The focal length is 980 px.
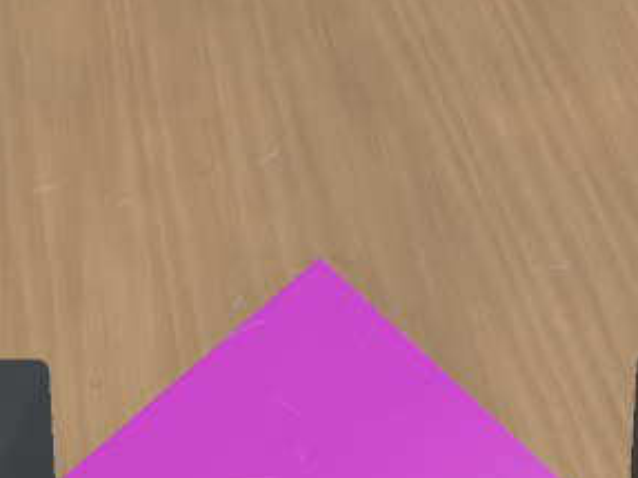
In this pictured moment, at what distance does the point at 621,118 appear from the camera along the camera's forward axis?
0.652 ft

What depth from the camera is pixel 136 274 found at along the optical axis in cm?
17.7

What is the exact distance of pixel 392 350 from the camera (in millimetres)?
168

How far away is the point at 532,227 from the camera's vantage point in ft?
0.610

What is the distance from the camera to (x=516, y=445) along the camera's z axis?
0.162 m

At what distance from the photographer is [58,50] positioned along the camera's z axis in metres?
0.201

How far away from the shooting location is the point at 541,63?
0.205m
